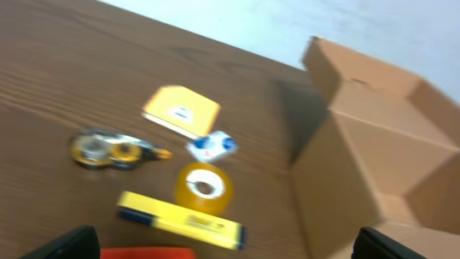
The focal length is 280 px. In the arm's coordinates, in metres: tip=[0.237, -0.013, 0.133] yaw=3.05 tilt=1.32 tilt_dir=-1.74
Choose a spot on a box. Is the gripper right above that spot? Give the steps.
Box: at (386, 176)
Where the gripper would land: below the image
Error right in the image ≈ 0.270 m
Error up in the image ≈ 0.204 m
Image right, in the arm's axes = (cos(yaw), sin(yaw)) = (cos(3.05), sin(3.05)) = (-0.996, 0.091)
Image up, in the arm's axes = (-sin(yaw), cos(yaw)) = (-0.091, -0.996)
Move = error right × image right + error up × image up = 0.270 × (-0.996, 0.091) + 0.204 × (-0.091, -0.996) = (-0.287, -0.179) m
Target = tip + move = (0.237, -0.013) + (-0.287, -0.179) = (-0.050, -0.192) m
Length of the move = √((-0.287)² + (-0.179)²) = 0.338 m
Lined up (within 0.02 m)? 0.338 ≥ 0.02, so no
